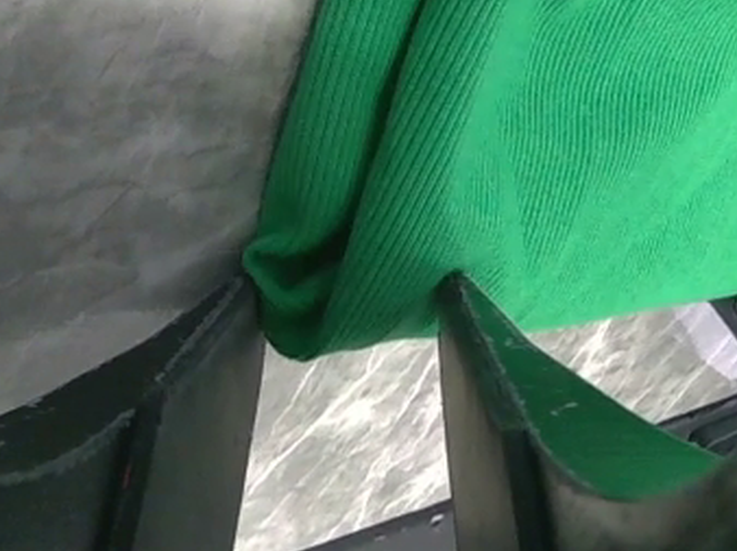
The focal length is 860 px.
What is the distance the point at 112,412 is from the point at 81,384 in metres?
0.011

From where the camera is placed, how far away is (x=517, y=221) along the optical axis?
0.160 m

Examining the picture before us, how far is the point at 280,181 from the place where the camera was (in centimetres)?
13.6

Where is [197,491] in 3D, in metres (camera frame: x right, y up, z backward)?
(-0.020, -0.025, -0.104)

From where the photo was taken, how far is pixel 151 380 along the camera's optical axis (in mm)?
95

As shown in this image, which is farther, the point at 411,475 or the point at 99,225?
the point at 411,475

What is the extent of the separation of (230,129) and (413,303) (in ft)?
0.151

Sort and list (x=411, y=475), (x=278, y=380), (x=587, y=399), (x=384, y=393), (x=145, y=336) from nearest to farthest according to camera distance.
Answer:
1. (x=587, y=399)
2. (x=145, y=336)
3. (x=278, y=380)
4. (x=384, y=393)
5. (x=411, y=475)

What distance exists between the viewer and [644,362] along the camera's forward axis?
1.035 feet

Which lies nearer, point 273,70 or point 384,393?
point 273,70

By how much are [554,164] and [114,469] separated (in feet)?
0.360

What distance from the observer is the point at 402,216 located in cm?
13.7

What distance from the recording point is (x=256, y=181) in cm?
13.7

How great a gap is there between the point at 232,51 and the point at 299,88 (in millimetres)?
13

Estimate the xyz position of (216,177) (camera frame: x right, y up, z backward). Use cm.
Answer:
(-2.3, 1.5, -13.2)

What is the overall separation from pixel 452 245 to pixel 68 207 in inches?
2.47

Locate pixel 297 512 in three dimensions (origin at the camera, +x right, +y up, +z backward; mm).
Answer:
(-17, -58, -216)

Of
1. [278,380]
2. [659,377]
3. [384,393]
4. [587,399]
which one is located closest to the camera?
[587,399]

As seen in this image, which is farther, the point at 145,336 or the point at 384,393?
the point at 384,393

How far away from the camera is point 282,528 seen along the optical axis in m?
0.215

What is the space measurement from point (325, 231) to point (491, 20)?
0.043 m

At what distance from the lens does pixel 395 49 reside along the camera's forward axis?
0.416 ft

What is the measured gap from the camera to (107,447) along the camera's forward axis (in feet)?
0.248
